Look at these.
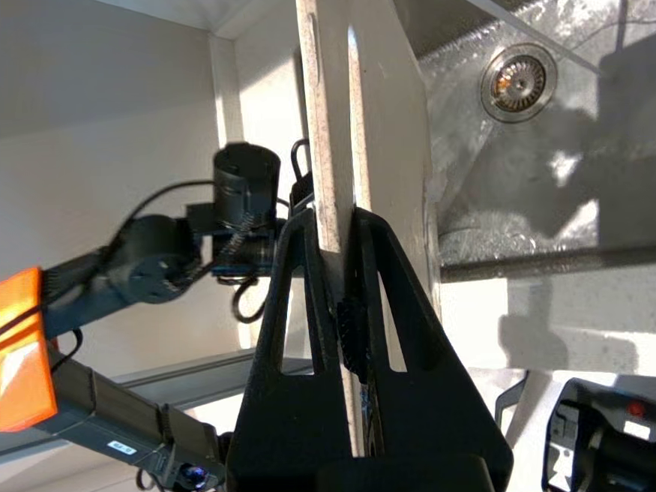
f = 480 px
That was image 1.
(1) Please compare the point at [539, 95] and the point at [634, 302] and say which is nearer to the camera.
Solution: The point at [634, 302]
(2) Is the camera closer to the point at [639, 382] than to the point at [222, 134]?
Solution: No
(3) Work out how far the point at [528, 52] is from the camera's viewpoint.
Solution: Roughly 76 centimeters
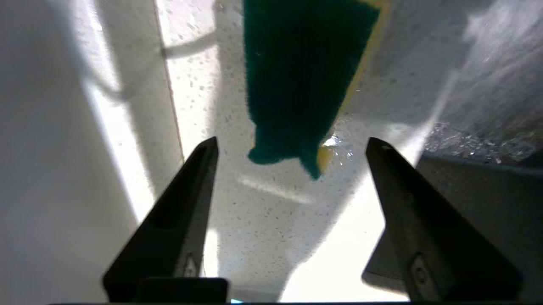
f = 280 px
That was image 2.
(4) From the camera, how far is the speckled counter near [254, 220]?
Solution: Roughly 22 centimeters
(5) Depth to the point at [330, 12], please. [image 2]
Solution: Roughly 11 centimeters
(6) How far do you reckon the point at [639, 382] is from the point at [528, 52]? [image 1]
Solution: Roughly 72 centimeters
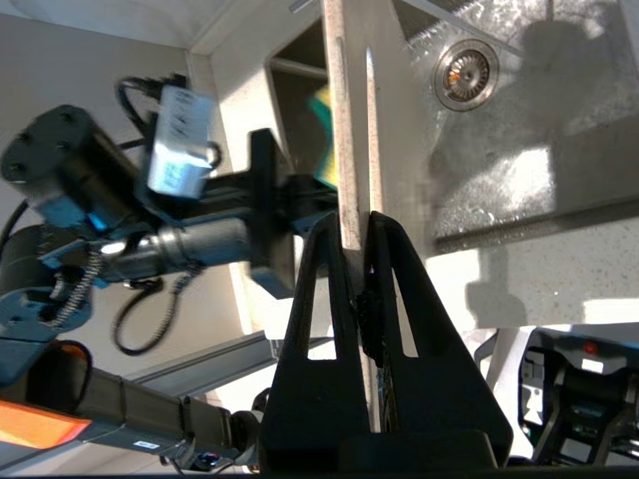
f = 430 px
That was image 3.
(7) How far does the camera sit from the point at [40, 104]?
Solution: Roughly 67 centimeters
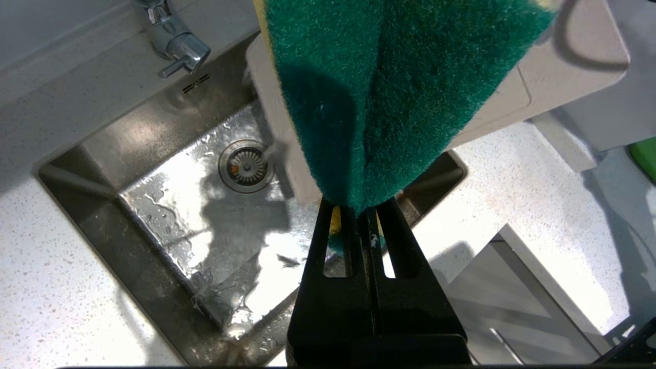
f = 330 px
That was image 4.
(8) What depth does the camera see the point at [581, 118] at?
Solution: Roughly 54 centimeters
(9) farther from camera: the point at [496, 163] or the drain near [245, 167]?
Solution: The drain near [245, 167]
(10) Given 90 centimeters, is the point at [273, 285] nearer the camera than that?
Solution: Yes
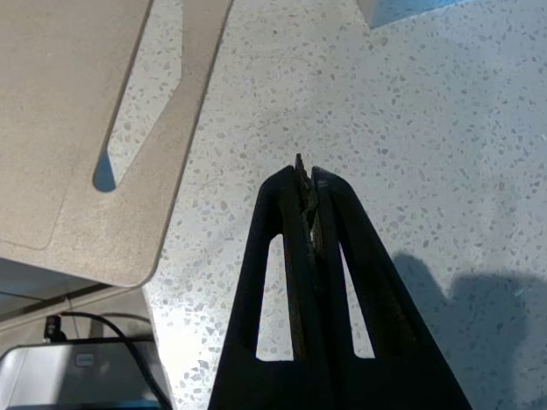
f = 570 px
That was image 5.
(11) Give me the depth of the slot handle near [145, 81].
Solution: Roughly 31 centimeters
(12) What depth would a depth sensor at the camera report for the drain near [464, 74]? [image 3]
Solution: Roughly 75 centimeters
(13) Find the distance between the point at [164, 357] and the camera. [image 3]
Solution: Roughly 75 centimeters
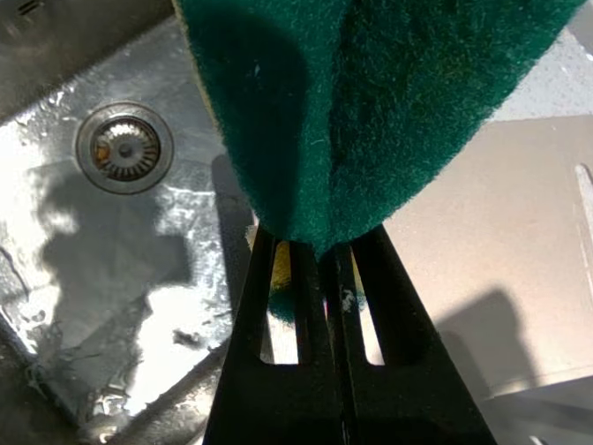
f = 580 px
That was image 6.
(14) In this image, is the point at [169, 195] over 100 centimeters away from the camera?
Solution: No
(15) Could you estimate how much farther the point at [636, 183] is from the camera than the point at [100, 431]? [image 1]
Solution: Roughly 23 centimeters
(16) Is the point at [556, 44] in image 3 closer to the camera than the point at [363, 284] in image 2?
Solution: No
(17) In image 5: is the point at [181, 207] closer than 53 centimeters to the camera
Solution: Yes
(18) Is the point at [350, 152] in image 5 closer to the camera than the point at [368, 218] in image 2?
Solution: No
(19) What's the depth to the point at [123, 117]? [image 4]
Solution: Roughly 48 centimeters
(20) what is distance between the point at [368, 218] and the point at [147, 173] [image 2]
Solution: Roughly 15 centimeters
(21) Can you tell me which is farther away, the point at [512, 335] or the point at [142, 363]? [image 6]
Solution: The point at [142, 363]
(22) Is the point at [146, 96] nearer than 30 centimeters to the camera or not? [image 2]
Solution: Yes
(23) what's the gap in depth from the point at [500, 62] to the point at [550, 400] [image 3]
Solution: Roughly 42 centimeters
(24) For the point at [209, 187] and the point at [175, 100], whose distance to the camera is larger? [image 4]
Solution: The point at [209, 187]
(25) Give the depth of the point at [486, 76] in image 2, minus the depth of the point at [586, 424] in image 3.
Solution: -93 centimeters
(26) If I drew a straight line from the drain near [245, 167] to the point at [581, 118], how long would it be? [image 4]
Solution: Roughly 62 centimeters
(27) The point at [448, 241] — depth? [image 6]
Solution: Roughly 53 centimeters
